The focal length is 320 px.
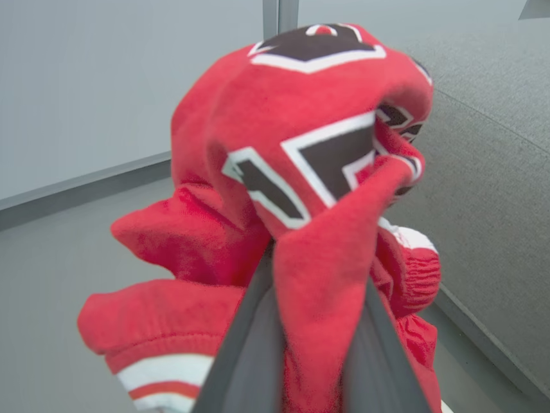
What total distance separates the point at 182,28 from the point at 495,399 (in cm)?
81.9

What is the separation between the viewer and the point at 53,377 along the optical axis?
46.2cm

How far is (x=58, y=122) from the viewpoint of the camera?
59.3 centimetres

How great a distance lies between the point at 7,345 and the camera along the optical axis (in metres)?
0.496

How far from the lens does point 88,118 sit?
2.021ft

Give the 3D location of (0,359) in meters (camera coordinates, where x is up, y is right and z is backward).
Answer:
(-0.235, -0.424, -0.480)

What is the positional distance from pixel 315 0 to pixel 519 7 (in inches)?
36.17

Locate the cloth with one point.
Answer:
(308,143)

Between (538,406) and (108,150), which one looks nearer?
(538,406)

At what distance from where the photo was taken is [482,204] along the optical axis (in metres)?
0.339

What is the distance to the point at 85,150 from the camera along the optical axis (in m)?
0.646

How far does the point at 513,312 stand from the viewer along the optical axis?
13.15 inches

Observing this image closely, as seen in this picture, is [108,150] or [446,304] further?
[108,150]

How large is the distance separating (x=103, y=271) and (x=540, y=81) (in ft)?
2.428

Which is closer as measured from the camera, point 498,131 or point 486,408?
point 498,131

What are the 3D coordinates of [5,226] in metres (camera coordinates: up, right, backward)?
(-0.042, -0.567, -0.681)

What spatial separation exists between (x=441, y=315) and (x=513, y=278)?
0.225m

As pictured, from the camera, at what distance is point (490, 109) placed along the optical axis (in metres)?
0.343
